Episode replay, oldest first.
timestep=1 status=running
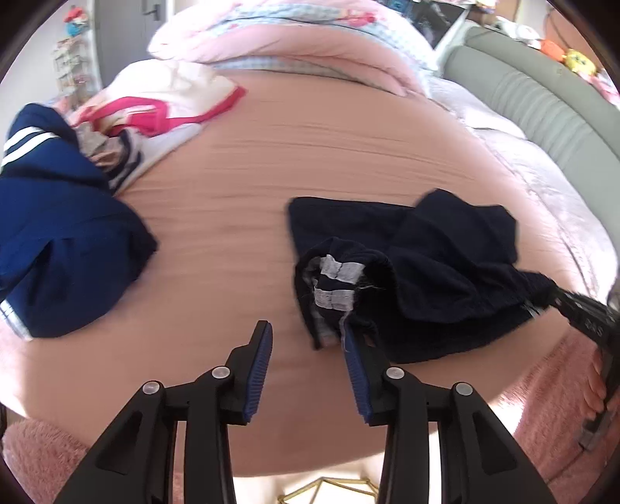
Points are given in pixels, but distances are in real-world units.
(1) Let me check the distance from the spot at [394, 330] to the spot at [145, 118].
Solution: 0.430 meters
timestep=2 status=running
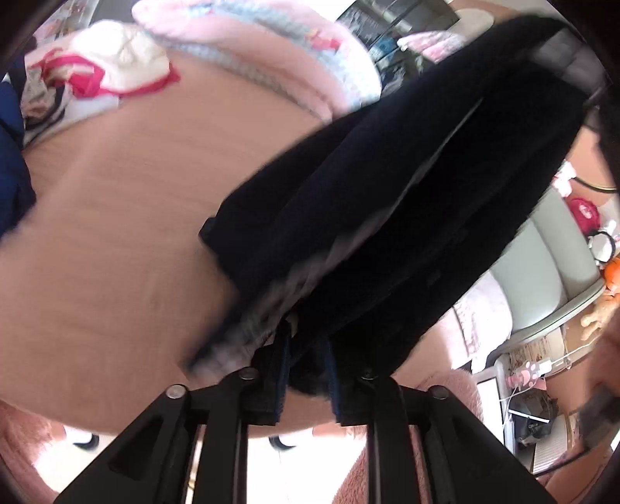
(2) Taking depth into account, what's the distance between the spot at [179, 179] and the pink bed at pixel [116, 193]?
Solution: 0.079 meters
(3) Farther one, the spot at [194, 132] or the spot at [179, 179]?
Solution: the spot at [194, 132]
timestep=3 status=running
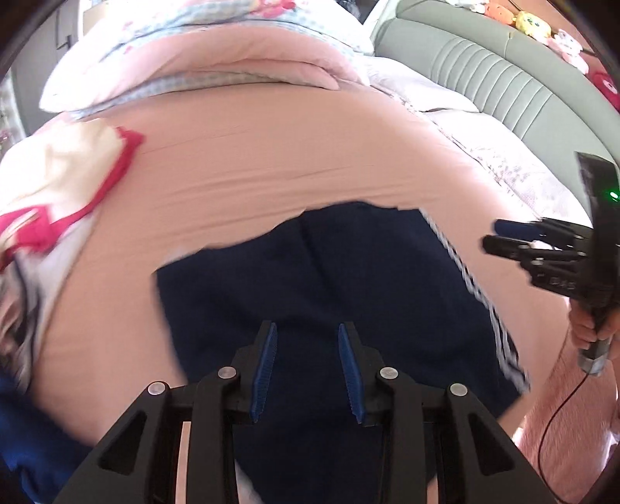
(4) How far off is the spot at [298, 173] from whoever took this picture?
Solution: 0.293 meters
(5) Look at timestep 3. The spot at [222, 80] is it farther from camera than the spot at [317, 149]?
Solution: yep
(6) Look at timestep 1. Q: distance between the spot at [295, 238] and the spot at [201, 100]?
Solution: 0.317 meters
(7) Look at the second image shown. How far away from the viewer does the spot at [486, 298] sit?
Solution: 0.533 meters
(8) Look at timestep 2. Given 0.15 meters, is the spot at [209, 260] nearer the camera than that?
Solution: nope
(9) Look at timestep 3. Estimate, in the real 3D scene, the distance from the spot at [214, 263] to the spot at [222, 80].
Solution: 0.591 meters
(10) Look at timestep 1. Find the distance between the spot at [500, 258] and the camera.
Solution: 0.188 meters
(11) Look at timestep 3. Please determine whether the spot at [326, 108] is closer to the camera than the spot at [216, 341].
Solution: nope
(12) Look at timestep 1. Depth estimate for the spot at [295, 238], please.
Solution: 0.202 meters
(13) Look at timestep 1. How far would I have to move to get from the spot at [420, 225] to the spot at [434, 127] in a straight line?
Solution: 0.453 meters
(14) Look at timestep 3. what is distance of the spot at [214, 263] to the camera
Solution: 0.194 meters
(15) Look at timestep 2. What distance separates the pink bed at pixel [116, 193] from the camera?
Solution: 0.174 meters
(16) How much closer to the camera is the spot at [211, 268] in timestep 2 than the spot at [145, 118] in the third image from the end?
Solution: 0.051 meters
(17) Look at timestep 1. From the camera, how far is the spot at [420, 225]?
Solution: 0.197 meters
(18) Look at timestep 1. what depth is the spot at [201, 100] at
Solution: 0.299 meters
